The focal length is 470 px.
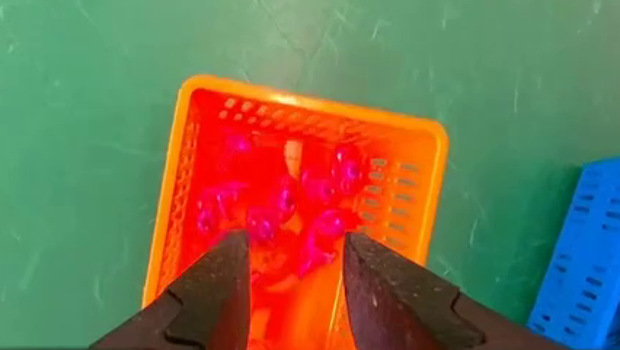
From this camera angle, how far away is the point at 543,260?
293 millimetres

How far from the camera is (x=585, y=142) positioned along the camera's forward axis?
0.292m

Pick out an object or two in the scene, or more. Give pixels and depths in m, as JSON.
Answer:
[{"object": "orange tray", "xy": [179, 165], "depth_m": 0.182}]

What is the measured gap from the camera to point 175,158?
0.173 meters

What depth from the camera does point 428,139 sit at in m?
0.204

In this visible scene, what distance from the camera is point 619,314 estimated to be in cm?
30.3

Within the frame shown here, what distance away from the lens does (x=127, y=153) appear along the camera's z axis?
0.733 feet

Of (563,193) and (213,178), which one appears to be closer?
(213,178)

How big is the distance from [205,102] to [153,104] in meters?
0.047

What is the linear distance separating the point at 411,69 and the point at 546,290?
5.80 inches

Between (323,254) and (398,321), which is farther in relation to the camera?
(323,254)

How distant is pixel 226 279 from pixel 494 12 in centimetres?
24.5

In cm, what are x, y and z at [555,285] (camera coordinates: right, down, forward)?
(13.4, 6.1, 27.7)

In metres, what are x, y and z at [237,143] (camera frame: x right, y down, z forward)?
(-0.037, -0.016, 0.233)

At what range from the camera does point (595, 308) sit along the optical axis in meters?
0.241

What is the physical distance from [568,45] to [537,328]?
0.160 meters

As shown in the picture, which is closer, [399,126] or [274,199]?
[399,126]

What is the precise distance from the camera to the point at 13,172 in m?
0.210
